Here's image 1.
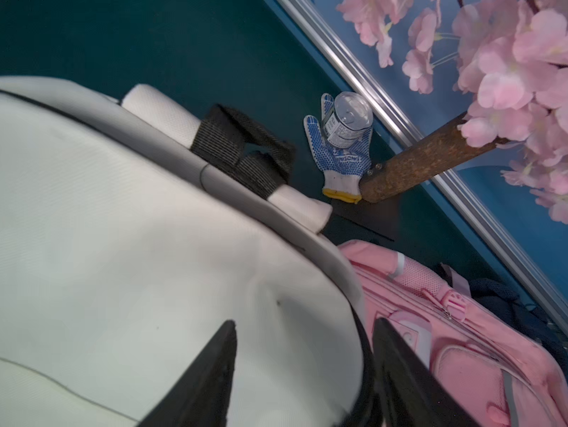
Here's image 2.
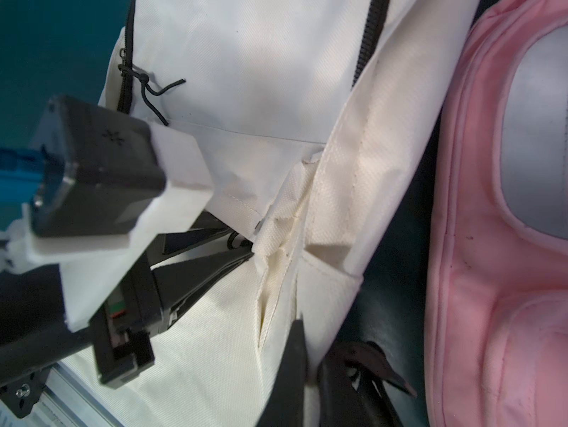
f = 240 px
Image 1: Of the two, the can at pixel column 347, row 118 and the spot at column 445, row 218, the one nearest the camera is the can at pixel column 347, row 118.
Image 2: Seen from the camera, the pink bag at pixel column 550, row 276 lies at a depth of 12.8 cm.
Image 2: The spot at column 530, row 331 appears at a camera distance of 12.4 cm.
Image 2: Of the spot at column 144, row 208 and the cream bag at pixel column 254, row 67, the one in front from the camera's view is the spot at column 144, row 208.
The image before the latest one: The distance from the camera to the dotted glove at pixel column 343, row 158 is 44.6 cm.
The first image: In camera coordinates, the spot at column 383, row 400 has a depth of 8.1 cm.
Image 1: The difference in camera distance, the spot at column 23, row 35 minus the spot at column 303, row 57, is -16.6 cm.
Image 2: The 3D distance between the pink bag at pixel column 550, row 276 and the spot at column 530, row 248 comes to 1.7 cm.
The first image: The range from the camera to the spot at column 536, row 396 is 30.8 cm.
